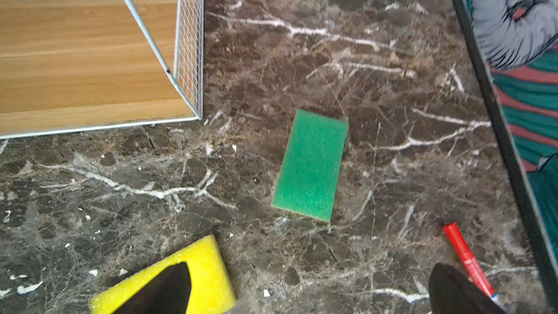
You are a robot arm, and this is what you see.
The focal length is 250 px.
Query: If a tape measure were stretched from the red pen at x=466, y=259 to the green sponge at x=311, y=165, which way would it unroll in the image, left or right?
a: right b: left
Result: b
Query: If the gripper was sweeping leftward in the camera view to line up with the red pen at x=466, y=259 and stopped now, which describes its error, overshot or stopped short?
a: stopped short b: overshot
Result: b
